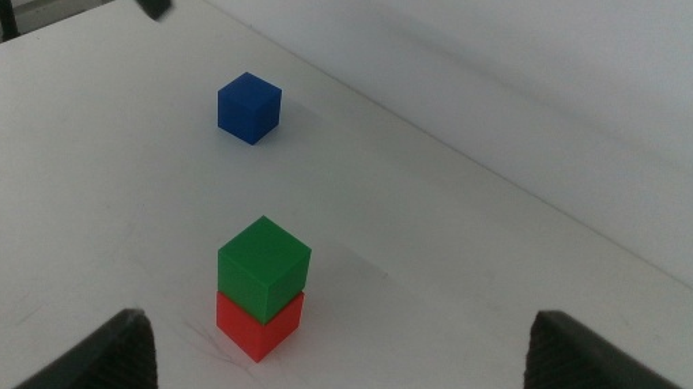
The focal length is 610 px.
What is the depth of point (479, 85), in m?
0.68
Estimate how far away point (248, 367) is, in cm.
51.4
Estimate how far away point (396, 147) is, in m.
0.73
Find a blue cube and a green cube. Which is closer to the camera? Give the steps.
Blue cube: at (249, 97), depth ≈ 68.1 cm
Green cube: at (264, 257), depth ≈ 45.0 cm
Depths: 45.0 < 68.1
Closer to the camera: green cube
